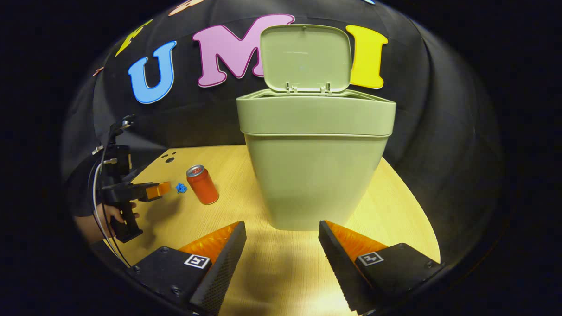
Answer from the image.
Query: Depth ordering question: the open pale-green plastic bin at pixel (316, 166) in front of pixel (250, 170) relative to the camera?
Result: Yes
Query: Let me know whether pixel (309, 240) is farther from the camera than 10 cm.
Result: Yes
